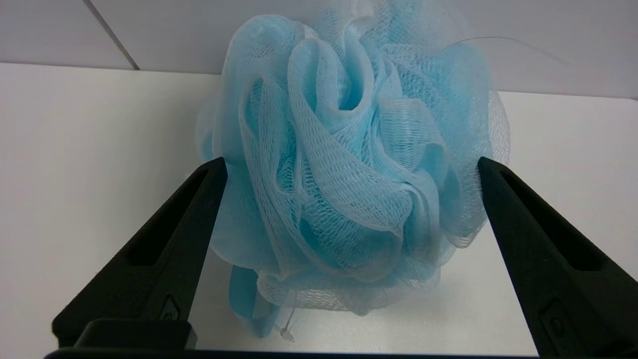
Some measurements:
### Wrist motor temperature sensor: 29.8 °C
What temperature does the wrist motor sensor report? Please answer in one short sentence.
The wrist motor temperature sensor reports 29.8 °C.

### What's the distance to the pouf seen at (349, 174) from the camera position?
About 0.097 m from the camera.

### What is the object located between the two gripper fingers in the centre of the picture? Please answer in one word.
Loofah

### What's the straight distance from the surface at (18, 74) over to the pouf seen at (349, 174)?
About 0.258 m, straight-line.

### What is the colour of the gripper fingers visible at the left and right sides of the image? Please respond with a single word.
Black

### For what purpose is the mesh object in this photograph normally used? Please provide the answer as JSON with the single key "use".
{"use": "washing and exfoliating the body"}

